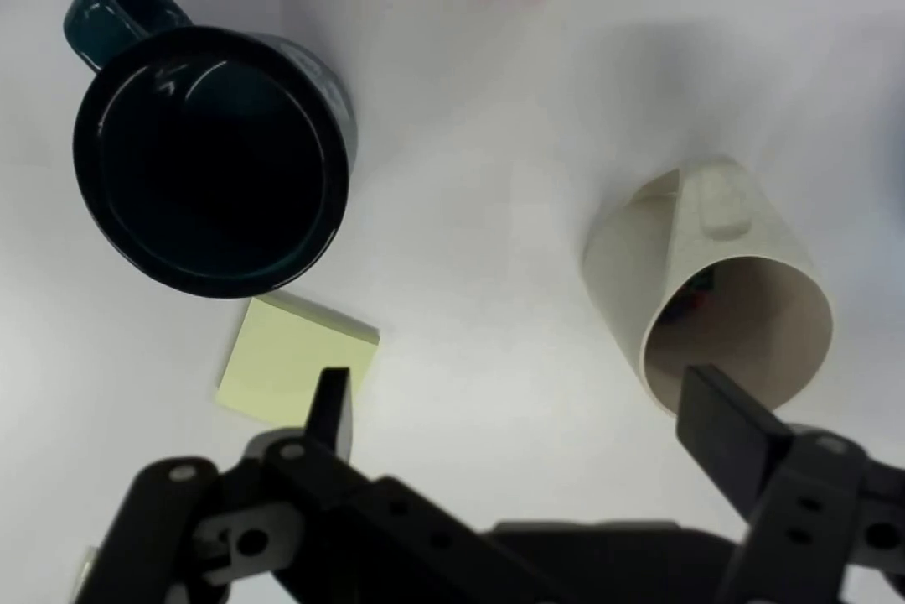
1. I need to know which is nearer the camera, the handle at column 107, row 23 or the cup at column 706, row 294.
handle
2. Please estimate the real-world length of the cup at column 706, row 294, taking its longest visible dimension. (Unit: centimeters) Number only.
12.5
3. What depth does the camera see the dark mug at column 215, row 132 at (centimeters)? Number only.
29.9
